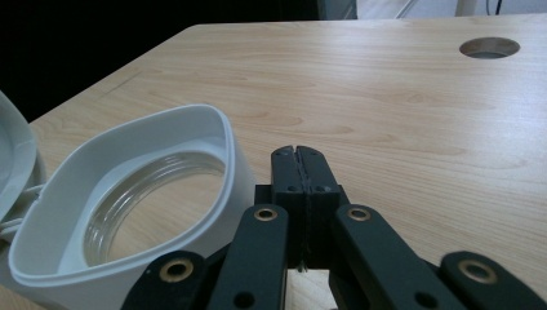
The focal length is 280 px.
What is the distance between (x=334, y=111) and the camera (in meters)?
0.267

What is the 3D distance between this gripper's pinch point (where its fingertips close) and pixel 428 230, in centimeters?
10.4

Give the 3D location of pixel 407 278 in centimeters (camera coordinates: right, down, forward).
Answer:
(2.4, 2.3, 5.1)

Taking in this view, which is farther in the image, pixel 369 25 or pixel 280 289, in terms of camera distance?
pixel 369 25

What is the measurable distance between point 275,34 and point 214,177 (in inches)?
12.10

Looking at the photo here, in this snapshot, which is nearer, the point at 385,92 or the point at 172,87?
the point at 385,92

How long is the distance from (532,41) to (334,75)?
0.190 meters

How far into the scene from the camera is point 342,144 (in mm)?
233

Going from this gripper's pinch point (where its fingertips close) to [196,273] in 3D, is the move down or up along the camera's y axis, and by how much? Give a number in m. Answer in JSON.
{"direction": "down", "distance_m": 0.017}

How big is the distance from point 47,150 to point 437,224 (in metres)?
0.429

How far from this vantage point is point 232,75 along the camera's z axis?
1.243 feet

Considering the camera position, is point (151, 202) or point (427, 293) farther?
point (151, 202)

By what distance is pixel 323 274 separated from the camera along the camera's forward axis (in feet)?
0.522

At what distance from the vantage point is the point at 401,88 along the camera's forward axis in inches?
10.58

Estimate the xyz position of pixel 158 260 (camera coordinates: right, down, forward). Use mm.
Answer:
(-24, 22, 59)

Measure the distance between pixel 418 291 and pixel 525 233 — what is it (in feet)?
0.497

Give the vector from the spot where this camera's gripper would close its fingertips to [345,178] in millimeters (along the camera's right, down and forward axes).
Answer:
(44, 11, 93)

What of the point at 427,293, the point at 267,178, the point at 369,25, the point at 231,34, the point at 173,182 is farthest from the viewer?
the point at 231,34

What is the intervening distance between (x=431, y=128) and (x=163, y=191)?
22.9 centimetres

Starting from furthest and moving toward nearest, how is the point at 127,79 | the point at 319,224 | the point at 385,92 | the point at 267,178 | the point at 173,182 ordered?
1. the point at 127,79
2. the point at 385,92
3. the point at 173,182
4. the point at 267,178
5. the point at 319,224

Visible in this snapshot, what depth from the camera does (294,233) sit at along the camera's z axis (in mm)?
83

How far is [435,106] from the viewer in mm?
239

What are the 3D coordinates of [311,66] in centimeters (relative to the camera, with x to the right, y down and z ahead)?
(4.7, -10.8, 34.4)

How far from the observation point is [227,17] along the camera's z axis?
1.132m

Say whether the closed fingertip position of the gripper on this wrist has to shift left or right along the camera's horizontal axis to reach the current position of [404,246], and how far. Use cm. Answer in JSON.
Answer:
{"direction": "right", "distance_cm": 2.0}

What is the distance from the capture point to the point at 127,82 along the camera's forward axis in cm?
45.9

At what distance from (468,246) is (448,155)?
0.070m
